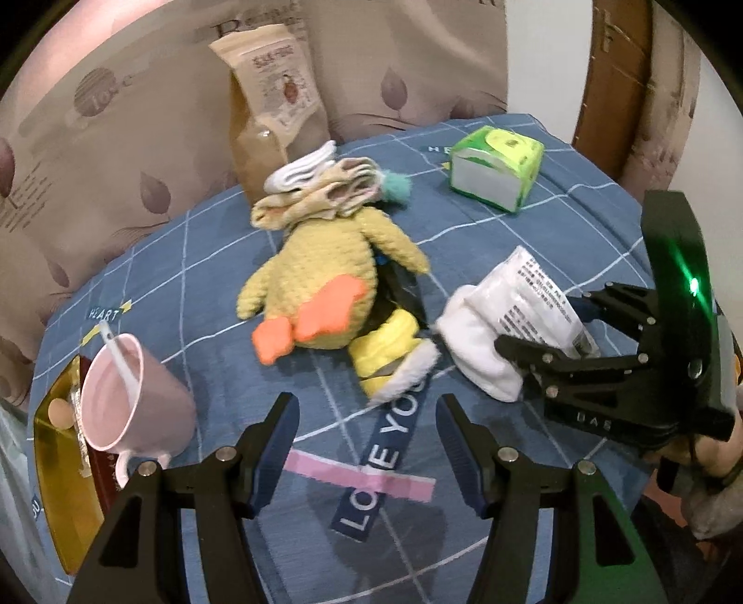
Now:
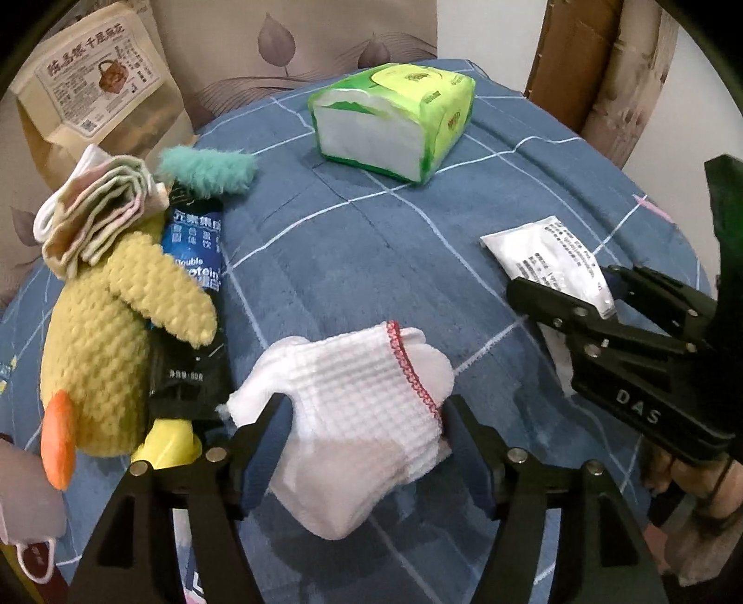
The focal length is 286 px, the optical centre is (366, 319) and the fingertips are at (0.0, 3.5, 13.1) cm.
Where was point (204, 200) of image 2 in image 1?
[382, 202]
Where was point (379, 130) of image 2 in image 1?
[495, 178]
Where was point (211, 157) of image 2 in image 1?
[389, 175]
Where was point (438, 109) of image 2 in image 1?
[527, 168]
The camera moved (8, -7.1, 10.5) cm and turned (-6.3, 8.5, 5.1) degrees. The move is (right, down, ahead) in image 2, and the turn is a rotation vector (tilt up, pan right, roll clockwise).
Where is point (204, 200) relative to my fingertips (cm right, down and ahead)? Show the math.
Same point in image 1: (382, 202)
Lens distortion: too large to triangulate
Depth ≈ 17.6 cm
Right of the camera ≈ -12.2 cm
Down from the camera ≈ -9.0 cm
Offset = (right, down, depth) - fingertips = (-12.2, -9.0, 17.6) - (0.0, 3.5, 13.1) = (-12.2, -12.5, 4.5) cm
Would the fingertips close on that exact spot? no
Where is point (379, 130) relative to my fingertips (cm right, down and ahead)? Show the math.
Same point in image 1: (495, 178)
Lens distortion: too large to triangulate
Depth ≈ 15.8 cm
Right of the camera ≈ 0.8 cm
Down from the camera ≈ -12.5 cm
Offset = (right, down, depth) - fingertips = (0.8, -12.5, 15.8) - (0.0, 3.5, 13.1) = (0.8, -16.0, 2.7) cm
Would the fingertips close on that exact spot? no
